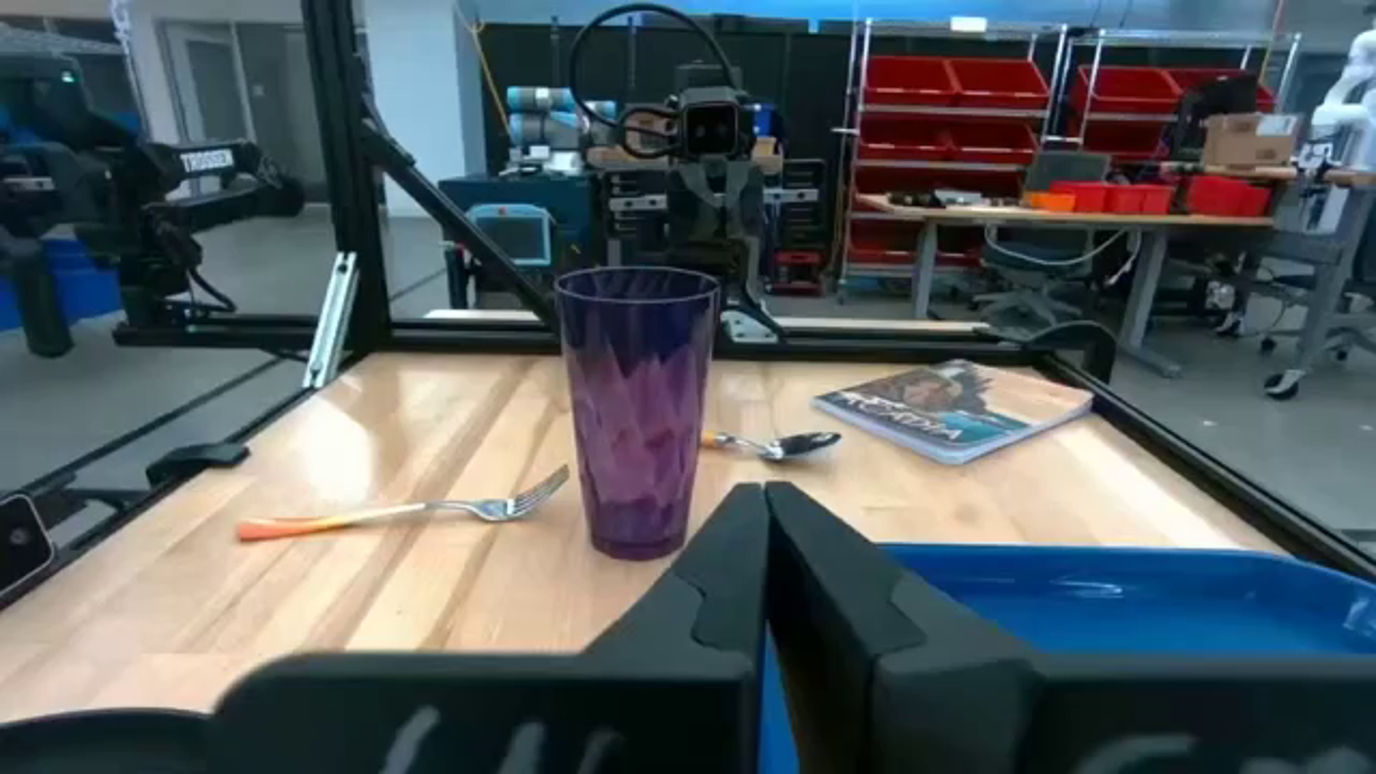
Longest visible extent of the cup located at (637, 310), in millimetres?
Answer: It's about 166 millimetres long.
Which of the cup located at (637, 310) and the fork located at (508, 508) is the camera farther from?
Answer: I think the fork.
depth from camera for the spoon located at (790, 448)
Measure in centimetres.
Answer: 52 centimetres from the camera.
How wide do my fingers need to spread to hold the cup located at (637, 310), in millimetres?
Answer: About 70 millimetres across.
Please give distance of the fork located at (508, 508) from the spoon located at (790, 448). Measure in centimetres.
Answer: Roughly 21 centimetres.
